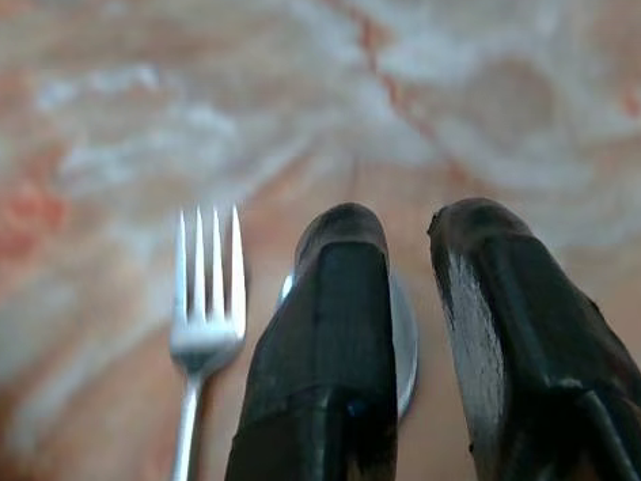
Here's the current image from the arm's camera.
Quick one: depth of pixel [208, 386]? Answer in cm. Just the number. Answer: 16.2
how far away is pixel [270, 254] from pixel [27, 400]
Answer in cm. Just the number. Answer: 8.6
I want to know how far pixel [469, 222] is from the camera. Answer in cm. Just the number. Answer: 8.8
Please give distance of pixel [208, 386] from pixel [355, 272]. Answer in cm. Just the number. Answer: 10.2
